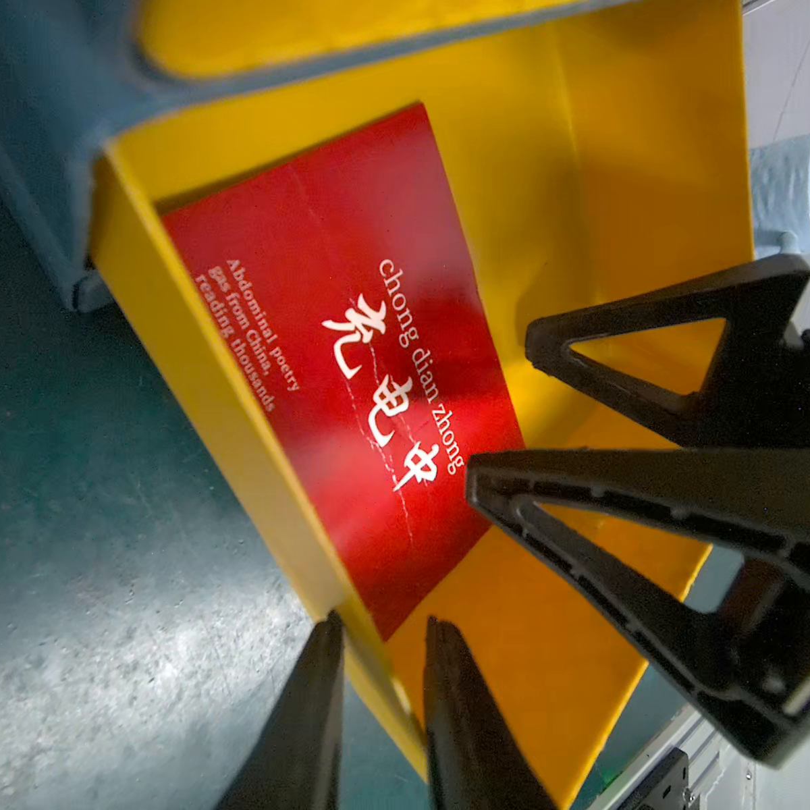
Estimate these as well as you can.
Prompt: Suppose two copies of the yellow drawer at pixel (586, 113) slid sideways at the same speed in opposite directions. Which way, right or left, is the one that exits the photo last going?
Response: left

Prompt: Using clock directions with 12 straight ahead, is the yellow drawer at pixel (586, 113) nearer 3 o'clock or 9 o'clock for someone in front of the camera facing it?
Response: 9 o'clock

